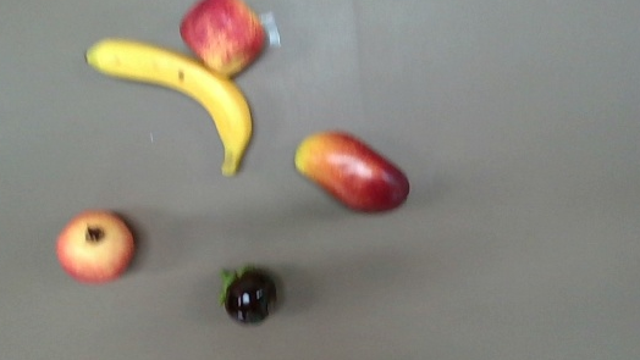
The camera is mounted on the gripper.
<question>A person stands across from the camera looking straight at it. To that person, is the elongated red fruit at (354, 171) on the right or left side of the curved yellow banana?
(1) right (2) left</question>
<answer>2</answer>
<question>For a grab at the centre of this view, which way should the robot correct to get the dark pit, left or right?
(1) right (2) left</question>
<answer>2</answer>
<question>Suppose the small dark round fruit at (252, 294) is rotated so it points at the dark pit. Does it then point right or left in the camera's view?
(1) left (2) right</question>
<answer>1</answer>
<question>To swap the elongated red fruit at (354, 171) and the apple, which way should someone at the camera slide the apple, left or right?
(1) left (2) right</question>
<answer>2</answer>
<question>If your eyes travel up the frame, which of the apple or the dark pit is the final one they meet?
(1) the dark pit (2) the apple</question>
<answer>2</answer>
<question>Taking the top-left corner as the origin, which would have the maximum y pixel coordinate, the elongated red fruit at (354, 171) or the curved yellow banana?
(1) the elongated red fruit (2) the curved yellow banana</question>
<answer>1</answer>
